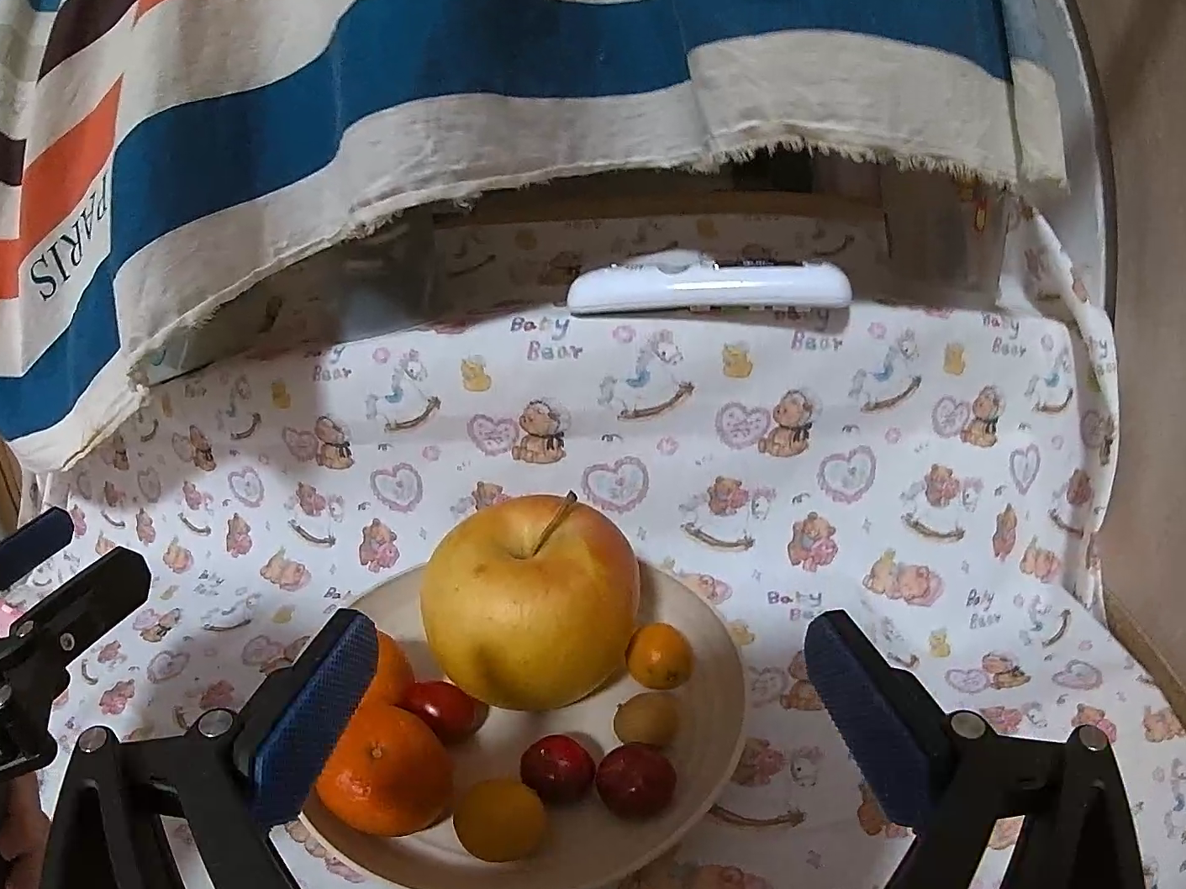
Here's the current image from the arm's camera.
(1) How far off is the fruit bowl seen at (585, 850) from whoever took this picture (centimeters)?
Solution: The fruit bowl seen at (585, 850) sits about 13.3 cm away.
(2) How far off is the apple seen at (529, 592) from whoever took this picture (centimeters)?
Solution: The apple seen at (529, 592) sits about 16.7 cm away.
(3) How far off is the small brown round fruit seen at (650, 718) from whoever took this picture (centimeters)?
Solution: The small brown round fruit seen at (650, 718) sits about 16.9 cm away.
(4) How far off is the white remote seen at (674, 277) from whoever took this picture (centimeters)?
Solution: The white remote seen at (674, 277) sits about 23.1 cm away.
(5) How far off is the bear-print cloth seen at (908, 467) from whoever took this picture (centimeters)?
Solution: The bear-print cloth seen at (908, 467) sits about 25.6 cm away.
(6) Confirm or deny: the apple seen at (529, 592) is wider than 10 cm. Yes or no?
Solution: no
